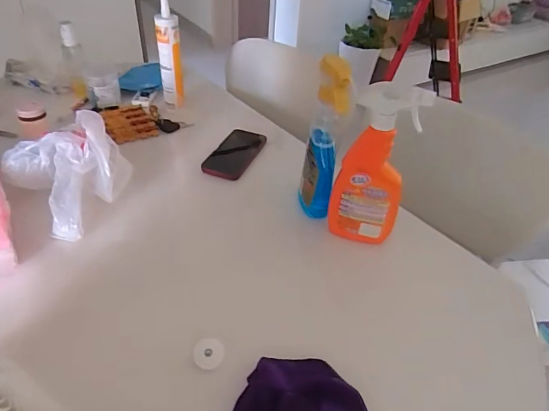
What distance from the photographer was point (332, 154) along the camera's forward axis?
0.65m

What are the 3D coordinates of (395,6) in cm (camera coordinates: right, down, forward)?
(73.3, -120.5, 245.3)

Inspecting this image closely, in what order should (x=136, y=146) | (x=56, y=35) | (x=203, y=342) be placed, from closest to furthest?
1. (x=203, y=342)
2. (x=136, y=146)
3. (x=56, y=35)

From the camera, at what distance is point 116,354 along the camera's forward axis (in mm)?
527

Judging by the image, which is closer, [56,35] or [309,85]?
[309,85]

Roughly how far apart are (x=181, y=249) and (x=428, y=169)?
53.5 centimetres

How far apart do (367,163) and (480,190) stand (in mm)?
371

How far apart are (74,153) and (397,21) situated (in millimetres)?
2363

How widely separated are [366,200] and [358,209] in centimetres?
2.0

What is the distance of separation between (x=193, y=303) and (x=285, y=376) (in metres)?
0.20

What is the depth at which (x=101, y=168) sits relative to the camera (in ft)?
2.18

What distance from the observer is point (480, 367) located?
0.53 meters

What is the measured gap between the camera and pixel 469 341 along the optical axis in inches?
21.80

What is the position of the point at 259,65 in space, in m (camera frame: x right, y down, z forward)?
(-0.043, -0.396, 1.148)

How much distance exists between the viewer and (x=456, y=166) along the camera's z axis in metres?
0.83

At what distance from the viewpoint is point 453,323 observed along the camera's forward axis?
0.57 metres

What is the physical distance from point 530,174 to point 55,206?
2.702 feet

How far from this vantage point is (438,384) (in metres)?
0.51

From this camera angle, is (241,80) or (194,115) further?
(241,80)

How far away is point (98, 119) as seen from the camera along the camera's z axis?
2.191ft

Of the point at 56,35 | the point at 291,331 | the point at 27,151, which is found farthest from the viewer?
the point at 56,35

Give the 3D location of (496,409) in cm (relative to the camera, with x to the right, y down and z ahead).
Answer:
(26.8, 24.6, 49.0)

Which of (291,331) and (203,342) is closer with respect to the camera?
(203,342)
